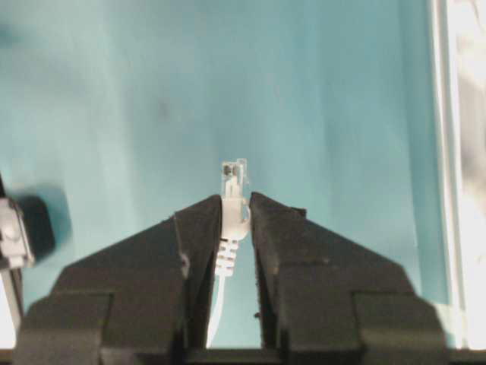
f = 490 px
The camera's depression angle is 78°.
